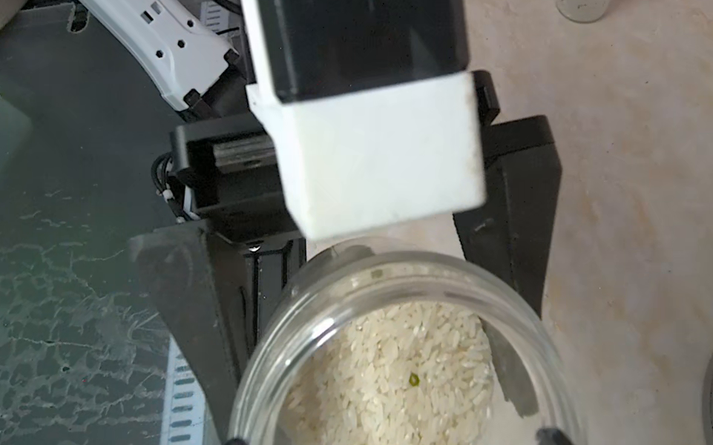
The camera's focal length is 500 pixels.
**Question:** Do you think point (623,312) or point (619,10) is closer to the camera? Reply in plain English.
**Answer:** Of point (623,312) and point (619,10), nearest the camera position is point (623,312).

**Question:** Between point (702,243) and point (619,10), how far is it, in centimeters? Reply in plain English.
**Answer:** Between point (619,10) and point (702,243), the distance is 28.7 centimetres.

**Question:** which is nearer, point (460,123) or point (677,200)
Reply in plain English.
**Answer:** Of point (460,123) and point (677,200), nearest the camera position is point (460,123).

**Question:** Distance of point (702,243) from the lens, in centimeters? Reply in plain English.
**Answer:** Seen from the camera, point (702,243) lies at a depth of 46.4 centimetres.

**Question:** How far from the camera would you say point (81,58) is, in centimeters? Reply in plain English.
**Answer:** Point (81,58) has a depth from the camera of 66.1 centimetres.

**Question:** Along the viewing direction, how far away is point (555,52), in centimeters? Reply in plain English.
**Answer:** The distance between the camera and point (555,52) comes out to 56.8 centimetres.

